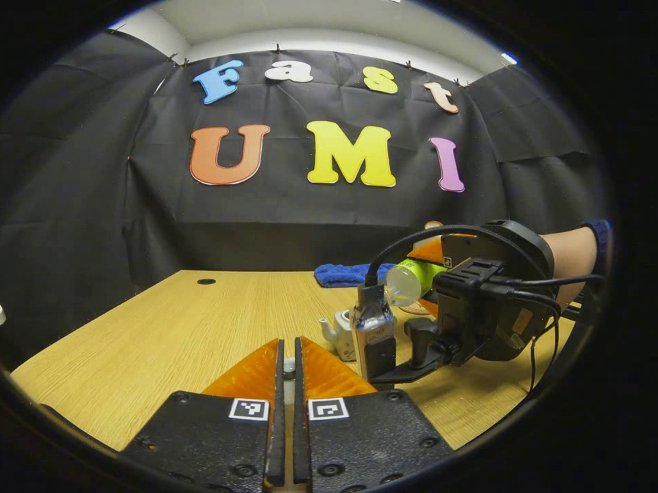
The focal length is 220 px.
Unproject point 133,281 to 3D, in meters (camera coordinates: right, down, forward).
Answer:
(-0.711, 0.146, 0.563)

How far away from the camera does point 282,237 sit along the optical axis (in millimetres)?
701

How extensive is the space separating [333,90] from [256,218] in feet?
2.363

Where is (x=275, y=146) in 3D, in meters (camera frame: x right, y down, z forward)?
(-0.176, -0.410, 0.691)

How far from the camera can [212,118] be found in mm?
631

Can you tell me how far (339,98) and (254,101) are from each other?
0.351 metres

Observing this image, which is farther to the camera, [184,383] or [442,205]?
[442,205]

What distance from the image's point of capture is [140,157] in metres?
0.530

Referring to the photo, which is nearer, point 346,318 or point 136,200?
point 346,318

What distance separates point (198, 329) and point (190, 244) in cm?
48.7

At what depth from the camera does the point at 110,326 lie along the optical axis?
186 millimetres

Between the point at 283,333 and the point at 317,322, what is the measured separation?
0.232 ft

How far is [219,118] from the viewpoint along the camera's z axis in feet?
2.094

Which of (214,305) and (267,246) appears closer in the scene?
(214,305)

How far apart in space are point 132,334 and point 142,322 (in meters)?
0.046

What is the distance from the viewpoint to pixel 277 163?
69.5 centimetres

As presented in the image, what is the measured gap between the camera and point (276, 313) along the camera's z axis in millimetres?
373

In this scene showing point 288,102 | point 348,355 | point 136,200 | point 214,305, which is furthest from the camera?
point 288,102

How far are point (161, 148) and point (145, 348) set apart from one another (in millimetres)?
804

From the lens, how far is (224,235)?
66.0 centimetres

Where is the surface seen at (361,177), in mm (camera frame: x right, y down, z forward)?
(125, -279, 752)

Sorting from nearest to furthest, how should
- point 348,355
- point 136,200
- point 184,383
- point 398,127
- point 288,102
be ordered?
1. point 184,383
2. point 348,355
3. point 136,200
4. point 288,102
5. point 398,127

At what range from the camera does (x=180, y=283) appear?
1.608 feet
